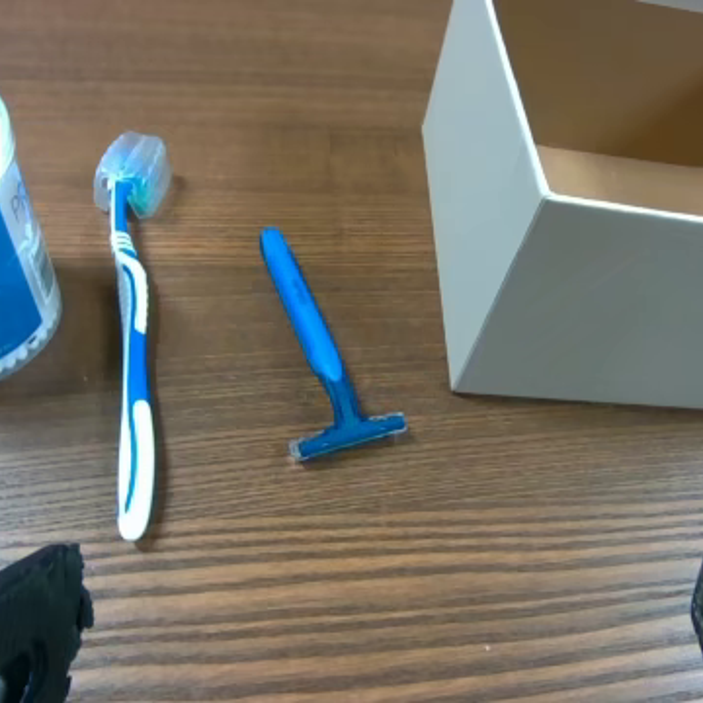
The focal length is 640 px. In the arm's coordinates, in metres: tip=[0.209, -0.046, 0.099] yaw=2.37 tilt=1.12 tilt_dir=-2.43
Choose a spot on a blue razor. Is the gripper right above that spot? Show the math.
Blue razor: pixel (356, 430)
Where the gripper would land: (322, 702)
Gap right in the image ≈ 0.005 m
Gap up in the image ≈ 0.088 m
Image right, in the arm's axes = (cos(yaw), sin(yaw)) = (cos(2.37), sin(2.37)) = (-0.717, 0.697)
Image up, in the arm's axes = (-sin(yaw), cos(yaw)) = (-0.697, -0.717)
Move = gap right × image right + gap up × image up = 0.005 × (-0.717, 0.697) + 0.088 × (-0.697, -0.717) = (-0.065, -0.060) m
Target = tip + move = (0.209, -0.046) + (-0.065, -0.060) = (0.144, -0.106) m
Length of the move = √((-0.065)² + (-0.060)²) = 0.088 m
Lined up (within 0.02 m)? 0.088 ≥ 0.02, so no
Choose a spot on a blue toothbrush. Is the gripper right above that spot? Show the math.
Blue toothbrush: pixel (133, 168)
Where the gripper would land: (322, 702)
Gap right in the image ≈ -0.101 m
Gap up in the image ≈ 0.202 m
Image right, in the arm's axes = (cos(yaw), sin(yaw)) = (cos(2.37), sin(2.37)) = (-0.717, 0.697)
Image up, in the arm's axes = (-sin(yaw), cos(yaw)) = (-0.697, -0.717)
Move = gap right × image right + gap up × image up = -0.101 × (-0.717, 0.697) + 0.202 × (-0.697, -0.717) = (-0.068, -0.215) m
Target = tip + move = (0.209, -0.046) + (-0.068, -0.215) = (0.141, -0.261) m
Length of the move = √((-0.068)² + (-0.215)²) = 0.225 m
Lined up (within 0.02 m)? 0.225 ≥ 0.02, so no
